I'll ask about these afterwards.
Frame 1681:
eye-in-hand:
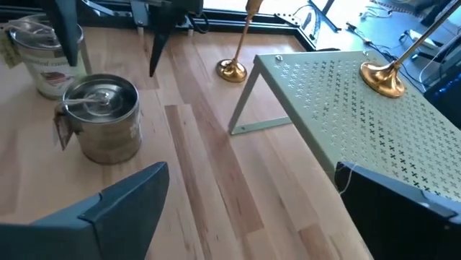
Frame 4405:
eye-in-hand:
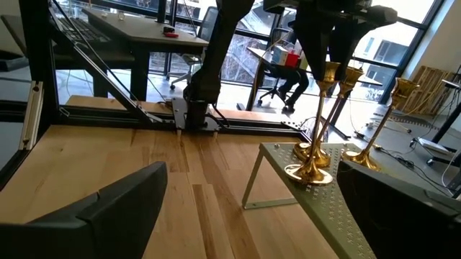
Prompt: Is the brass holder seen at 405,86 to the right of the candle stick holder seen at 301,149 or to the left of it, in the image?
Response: right

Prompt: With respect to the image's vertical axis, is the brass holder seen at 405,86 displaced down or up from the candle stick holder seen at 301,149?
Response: up

